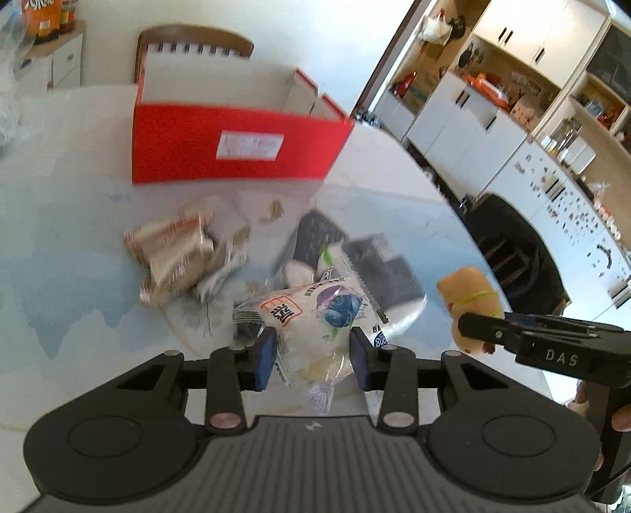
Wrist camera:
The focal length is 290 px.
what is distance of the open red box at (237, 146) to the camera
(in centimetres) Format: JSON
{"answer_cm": 32.8}
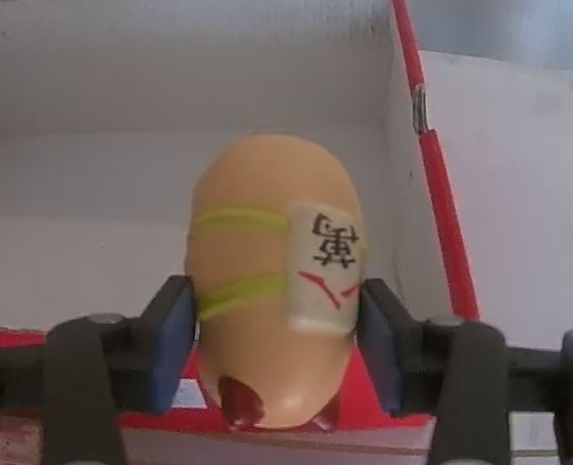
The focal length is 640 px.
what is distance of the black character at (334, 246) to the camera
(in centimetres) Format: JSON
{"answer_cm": 13.8}
